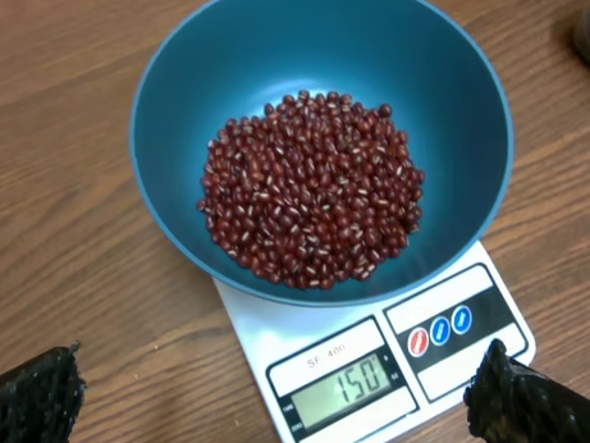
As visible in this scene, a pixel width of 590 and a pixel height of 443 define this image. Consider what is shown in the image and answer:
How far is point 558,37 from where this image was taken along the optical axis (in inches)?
13.15

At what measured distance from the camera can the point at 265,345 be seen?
0.23 m

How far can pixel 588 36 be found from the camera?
0.31m

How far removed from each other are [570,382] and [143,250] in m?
0.27

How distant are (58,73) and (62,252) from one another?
0.14 m

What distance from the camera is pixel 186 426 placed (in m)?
0.23

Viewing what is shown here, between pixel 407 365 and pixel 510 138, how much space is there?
0.422ft

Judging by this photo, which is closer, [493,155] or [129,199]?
[493,155]

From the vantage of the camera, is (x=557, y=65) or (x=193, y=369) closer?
(x=193, y=369)

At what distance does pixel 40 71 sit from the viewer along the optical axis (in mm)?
313

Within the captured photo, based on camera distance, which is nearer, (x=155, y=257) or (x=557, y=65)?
(x=155, y=257)

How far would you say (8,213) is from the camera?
27.2 cm

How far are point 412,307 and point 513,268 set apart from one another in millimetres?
82

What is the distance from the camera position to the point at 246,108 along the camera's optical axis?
253mm

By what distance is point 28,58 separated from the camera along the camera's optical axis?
12.45 inches

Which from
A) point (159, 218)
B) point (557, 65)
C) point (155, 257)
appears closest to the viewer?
point (159, 218)

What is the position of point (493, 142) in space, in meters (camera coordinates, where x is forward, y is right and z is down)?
(0.193, 0.091, -0.036)

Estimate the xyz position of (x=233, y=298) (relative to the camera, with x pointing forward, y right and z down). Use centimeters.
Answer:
(23.6, -3.5, 4.4)

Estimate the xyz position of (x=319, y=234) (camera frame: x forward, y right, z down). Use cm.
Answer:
(21.0, 1.2, 0.7)

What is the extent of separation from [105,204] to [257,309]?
0.425 ft

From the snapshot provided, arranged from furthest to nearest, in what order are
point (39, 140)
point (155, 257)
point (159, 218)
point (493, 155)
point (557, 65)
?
point (557, 65), point (39, 140), point (155, 257), point (493, 155), point (159, 218)

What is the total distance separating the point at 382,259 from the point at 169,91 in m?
0.14

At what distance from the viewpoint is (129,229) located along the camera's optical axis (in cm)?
27.0
